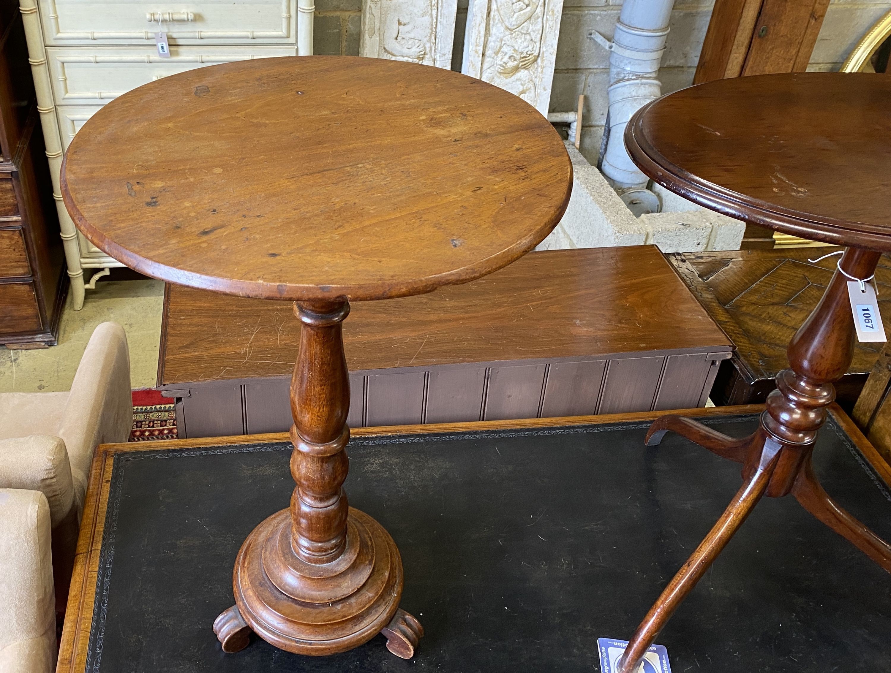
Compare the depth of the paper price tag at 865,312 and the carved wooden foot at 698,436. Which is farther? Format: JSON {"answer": "carved wooden foot"}
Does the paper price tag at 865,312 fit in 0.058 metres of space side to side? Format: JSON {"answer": true}
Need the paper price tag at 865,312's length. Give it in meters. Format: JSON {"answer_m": 0.08}
